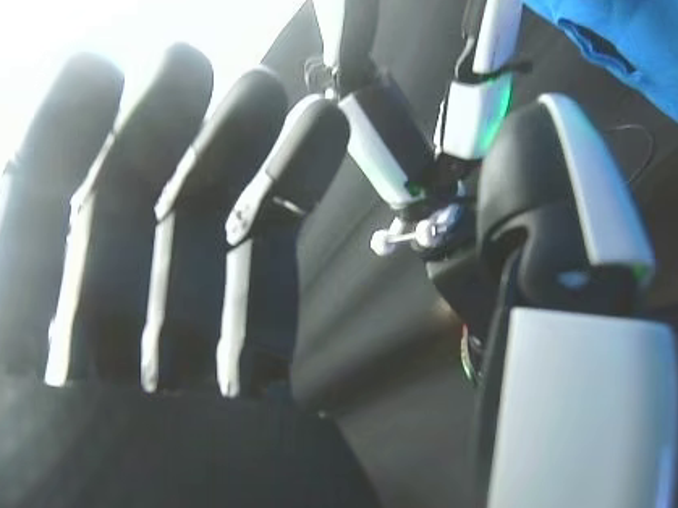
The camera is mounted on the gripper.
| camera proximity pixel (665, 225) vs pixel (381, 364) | pixel (665, 225) |
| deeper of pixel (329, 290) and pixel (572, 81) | pixel (329, 290) |
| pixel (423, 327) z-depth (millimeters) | 775 |
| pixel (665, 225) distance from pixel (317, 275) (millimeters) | 480 |
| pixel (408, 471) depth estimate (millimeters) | 778 |
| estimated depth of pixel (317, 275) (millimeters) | 874 |
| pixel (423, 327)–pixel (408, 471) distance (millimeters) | 219 |
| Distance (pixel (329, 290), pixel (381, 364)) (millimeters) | 146 |
